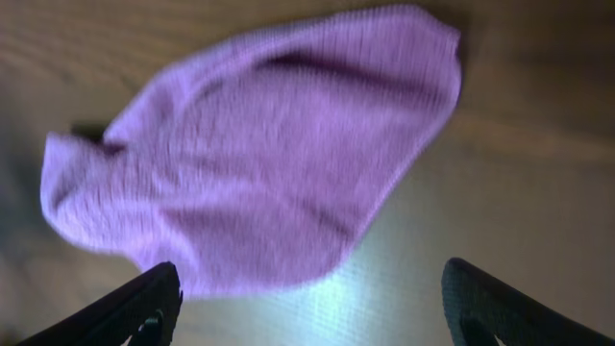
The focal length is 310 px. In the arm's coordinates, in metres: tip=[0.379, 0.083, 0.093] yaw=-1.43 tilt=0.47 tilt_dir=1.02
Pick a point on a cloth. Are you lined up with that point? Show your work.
Cloth: at (233, 181)
Spot straight below the gripper: (368, 207)
Error right in the picture ≈ -0.086 m
Error up in the picture ≈ 0.013 m
Picture right, in the arm's axes = (cos(yaw), sin(yaw)) = (cos(-1.43), sin(-1.43)) = (0.140, -0.990)
Picture up, in the arm's axes = (-sin(yaw), cos(yaw)) = (0.990, 0.140)
Move = error right * picture right + error up * picture up = -0.086 * (0.140, -0.990) + 0.013 * (0.990, 0.140) = (0.001, 0.087) m
Target = tip + move = (0.379, 0.083) + (0.001, 0.087) = (0.380, 0.170) m
Distance to move = sqrt(0.001^2 + 0.087^2) = 0.087 m
Lined up (within 0.02 m)? 0.087 >= 0.02, so no
